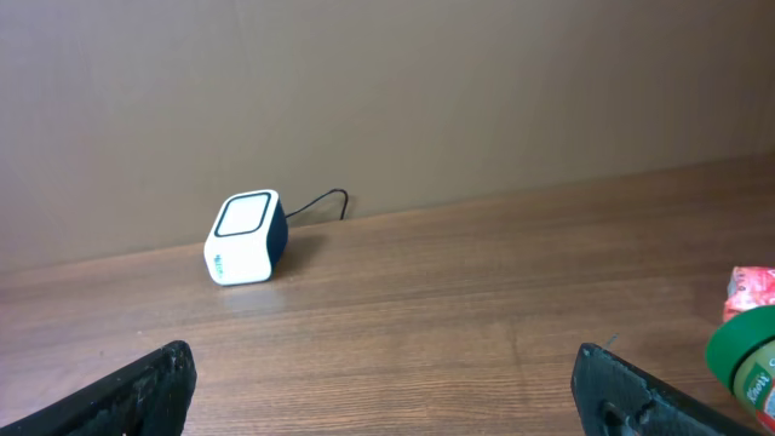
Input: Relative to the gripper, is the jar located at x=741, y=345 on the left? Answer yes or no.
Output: no
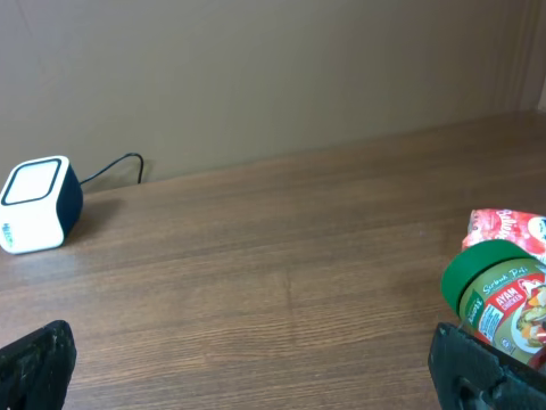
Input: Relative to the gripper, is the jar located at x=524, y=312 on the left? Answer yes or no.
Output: no
